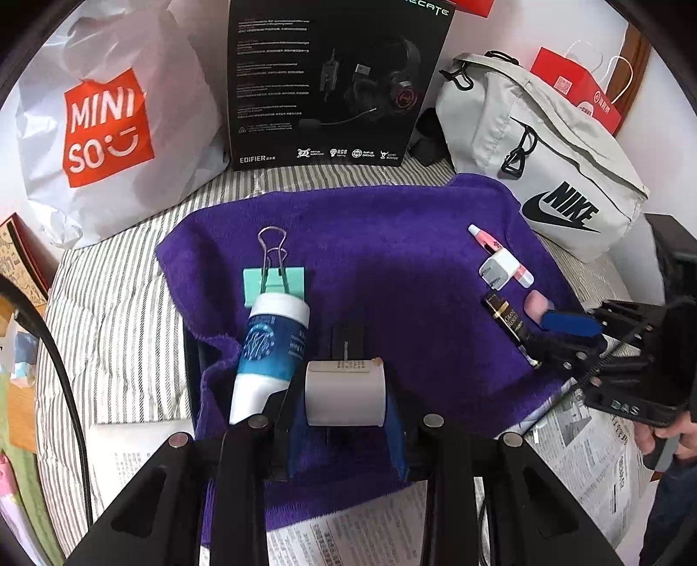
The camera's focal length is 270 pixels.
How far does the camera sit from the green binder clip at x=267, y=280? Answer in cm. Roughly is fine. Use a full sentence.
Relative to the camera, the green binder clip at x=267, y=280 sits at a depth of 17 centimetres.

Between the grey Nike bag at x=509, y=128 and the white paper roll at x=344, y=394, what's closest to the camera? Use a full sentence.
Checking the grey Nike bag at x=509, y=128 against the white paper roll at x=344, y=394, the one with less depth is the white paper roll.

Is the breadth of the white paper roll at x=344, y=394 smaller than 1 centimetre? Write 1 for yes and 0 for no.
0

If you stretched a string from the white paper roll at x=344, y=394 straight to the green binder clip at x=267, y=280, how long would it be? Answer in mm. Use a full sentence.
The white paper roll at x=344, y=394 and the green binder clip at x=267, y=280 sit about 102 millimetres from each other.

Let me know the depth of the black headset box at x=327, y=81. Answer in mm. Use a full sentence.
The camera is separated from the black headset box at x=327, y=81 by 192 millimetres.

